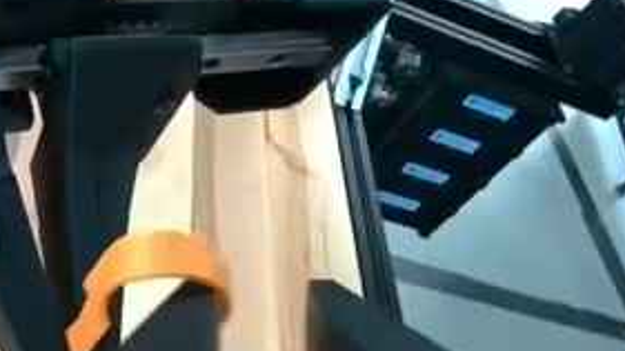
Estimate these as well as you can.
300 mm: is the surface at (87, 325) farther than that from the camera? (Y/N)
N
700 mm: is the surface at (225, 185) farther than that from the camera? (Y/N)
N
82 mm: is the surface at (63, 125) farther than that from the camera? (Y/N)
Y
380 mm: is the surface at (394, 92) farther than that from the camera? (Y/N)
Y
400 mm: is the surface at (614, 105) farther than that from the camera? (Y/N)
Y
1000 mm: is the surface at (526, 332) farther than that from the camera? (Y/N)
Y
